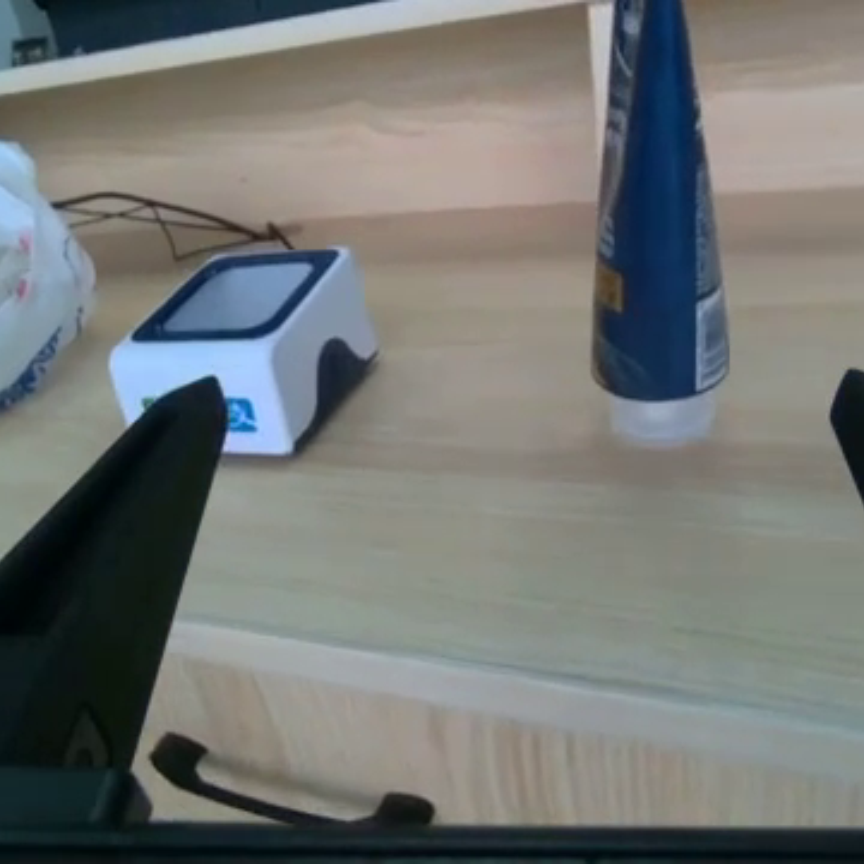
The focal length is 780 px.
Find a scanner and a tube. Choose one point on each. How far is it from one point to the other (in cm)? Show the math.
Scanner: pixel (246, 349), depth ≈ 35.5 cm
Tube: pixel (658, 217), depth ≈ 27.5 cm
Offset across the image ≈ 17.3 cm
Depth offset = 35.5 − 27.5 = 8.0 cm
Distance = √(offset across the image² + depth offset²) = √(17.3² + 8.0²) = 19.1 cm
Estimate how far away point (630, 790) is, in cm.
25.5
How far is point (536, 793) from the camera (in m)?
0.27
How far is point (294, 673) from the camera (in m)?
0.28
